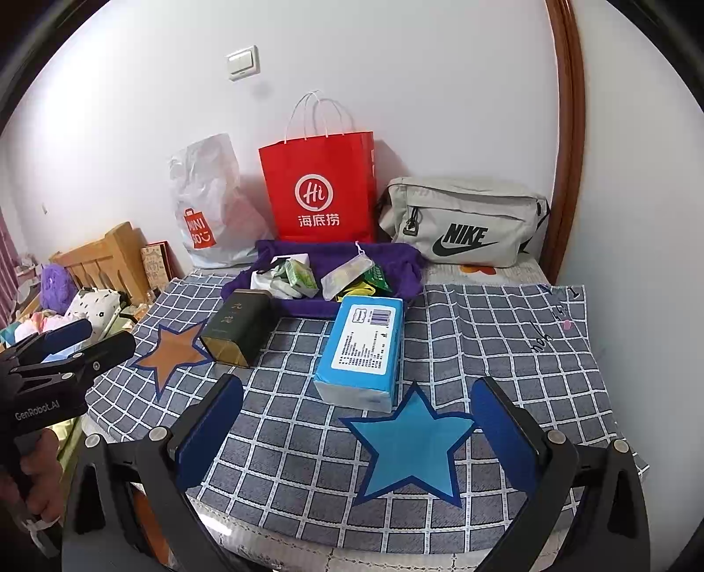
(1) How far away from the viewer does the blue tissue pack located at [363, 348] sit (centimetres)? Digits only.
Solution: 32.6
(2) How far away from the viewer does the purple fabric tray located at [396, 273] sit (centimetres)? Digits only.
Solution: 52.2
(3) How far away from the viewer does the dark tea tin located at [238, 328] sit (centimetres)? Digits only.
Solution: 36.5
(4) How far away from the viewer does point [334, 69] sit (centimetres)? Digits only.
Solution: 45.5
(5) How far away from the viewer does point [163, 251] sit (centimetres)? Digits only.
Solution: 81.9
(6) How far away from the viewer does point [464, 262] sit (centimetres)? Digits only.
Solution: 55.0
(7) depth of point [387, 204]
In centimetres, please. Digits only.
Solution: 59.9
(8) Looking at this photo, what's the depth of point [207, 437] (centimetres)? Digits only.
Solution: 7.3
